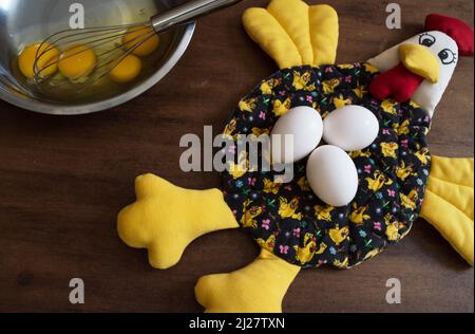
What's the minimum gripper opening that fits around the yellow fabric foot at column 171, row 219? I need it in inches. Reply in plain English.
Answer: Around 3.0 inches across.
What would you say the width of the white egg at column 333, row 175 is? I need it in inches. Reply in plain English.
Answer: About 1.7 inches.
